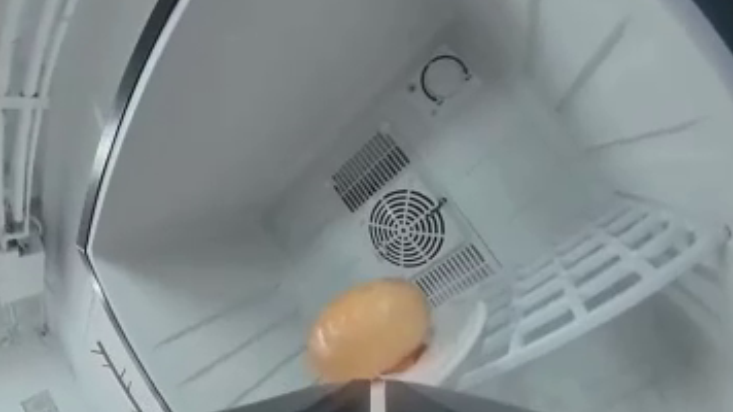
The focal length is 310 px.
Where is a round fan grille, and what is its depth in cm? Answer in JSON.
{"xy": [404, 225], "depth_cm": 31.7}
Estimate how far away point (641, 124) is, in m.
0.113
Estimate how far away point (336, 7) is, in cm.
17.8
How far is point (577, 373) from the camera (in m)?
0.273
